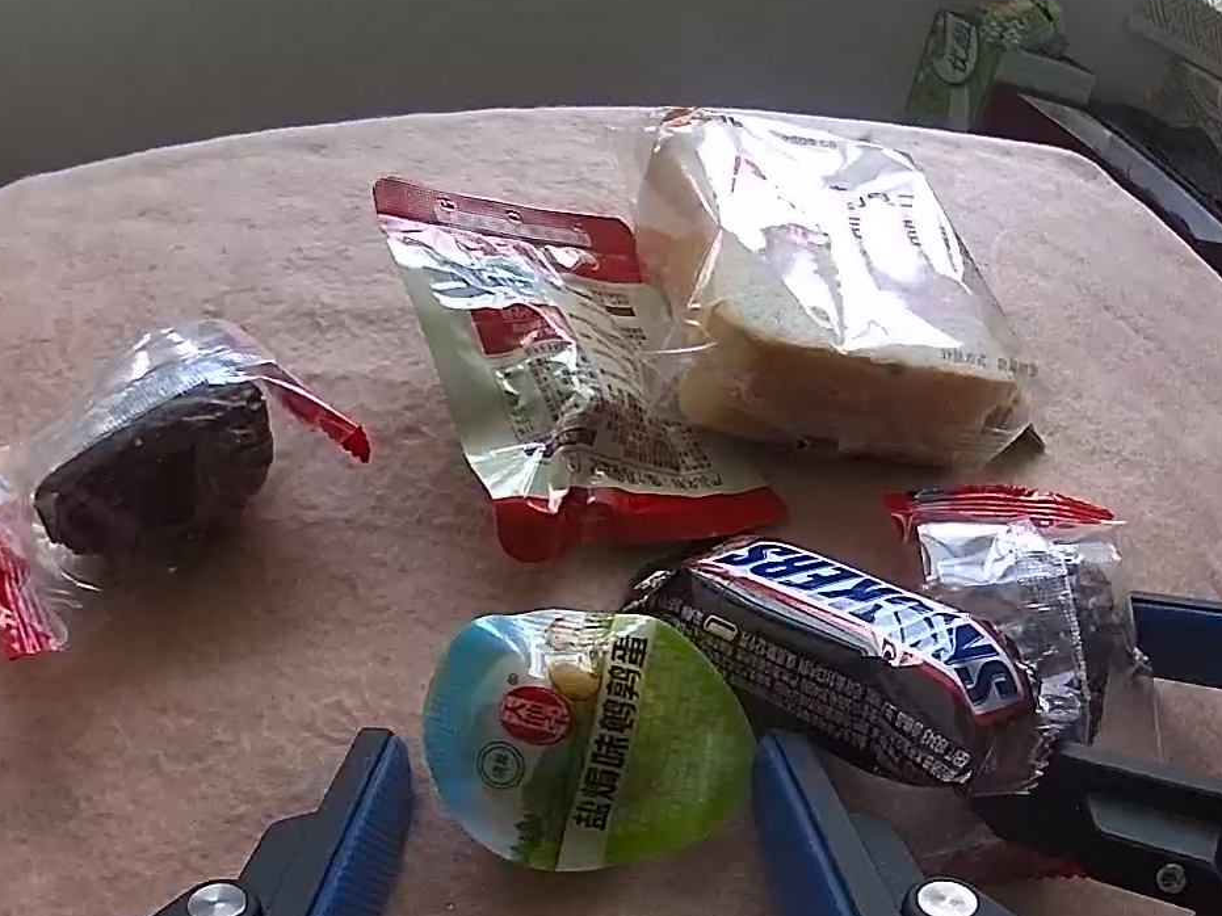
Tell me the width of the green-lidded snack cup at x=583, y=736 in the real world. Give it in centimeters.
4.7 cm.

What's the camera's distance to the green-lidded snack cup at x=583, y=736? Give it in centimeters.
10.6 cm.

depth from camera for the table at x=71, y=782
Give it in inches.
4.3 in.

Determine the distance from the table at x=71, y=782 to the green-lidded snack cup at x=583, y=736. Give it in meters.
0.086 m.

